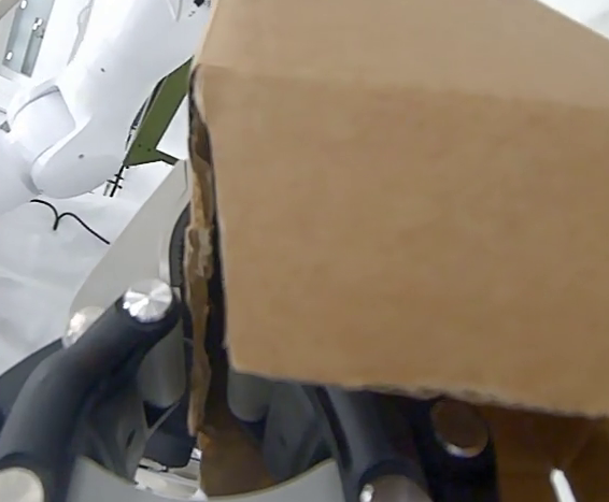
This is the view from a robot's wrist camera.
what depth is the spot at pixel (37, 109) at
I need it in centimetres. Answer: 47.9
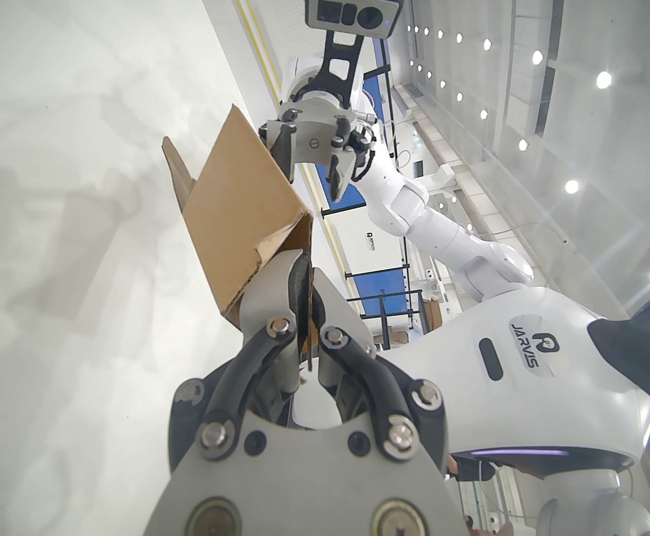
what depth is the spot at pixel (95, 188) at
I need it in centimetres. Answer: 22.4
